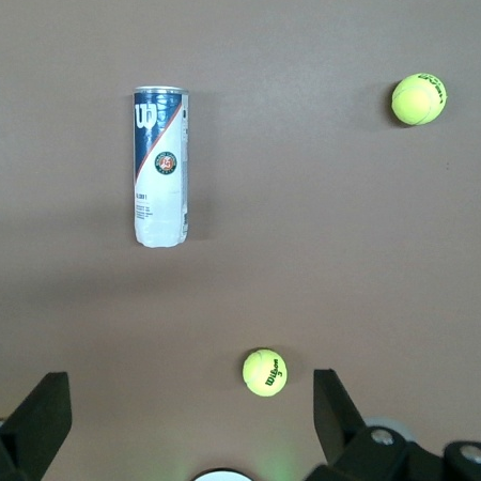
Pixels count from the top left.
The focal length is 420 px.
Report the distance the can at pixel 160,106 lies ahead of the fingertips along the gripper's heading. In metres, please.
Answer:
0.382
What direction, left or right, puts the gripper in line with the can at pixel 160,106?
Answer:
left
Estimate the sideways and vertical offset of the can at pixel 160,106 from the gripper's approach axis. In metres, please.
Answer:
left: 0.060; up: 0.168
